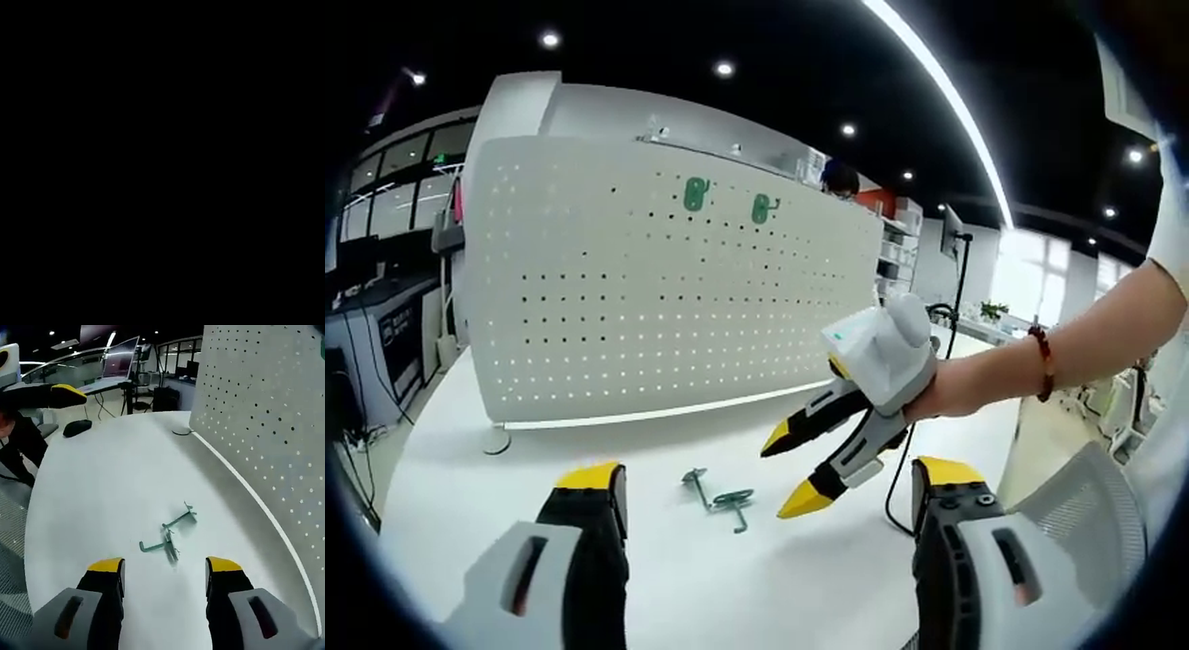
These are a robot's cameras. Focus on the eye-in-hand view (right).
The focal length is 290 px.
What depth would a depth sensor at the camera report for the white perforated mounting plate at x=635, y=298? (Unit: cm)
~32.9 centimeters

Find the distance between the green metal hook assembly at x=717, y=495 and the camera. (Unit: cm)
~27.1 centimeters

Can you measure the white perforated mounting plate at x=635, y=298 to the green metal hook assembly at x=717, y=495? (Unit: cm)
~25.1 centimeters

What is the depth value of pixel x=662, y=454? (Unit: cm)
~32.0 centimeters

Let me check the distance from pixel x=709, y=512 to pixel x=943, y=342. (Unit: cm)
~138.2 centimeters

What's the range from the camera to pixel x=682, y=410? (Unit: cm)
~42.5 centimeters

